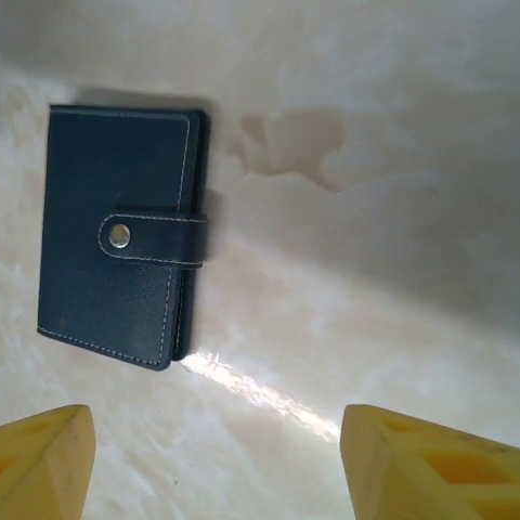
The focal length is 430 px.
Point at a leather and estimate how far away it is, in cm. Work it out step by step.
Position in the image: (125, 167)
Edges: (117, 358), (130, 109)
Apparent size = sqrt((130 - 117)**2 + (358 - 109)**2) = 249 px
Real size ~ 10.3 cm
Depth = focal length * real size / apparent size = 430 * 10.3 / 249 = 17.8 cm
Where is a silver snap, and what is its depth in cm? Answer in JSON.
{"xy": [120, 235], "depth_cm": 17.0}
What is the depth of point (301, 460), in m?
0.165
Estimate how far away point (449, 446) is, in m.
0.070
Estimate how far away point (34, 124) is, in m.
0.213
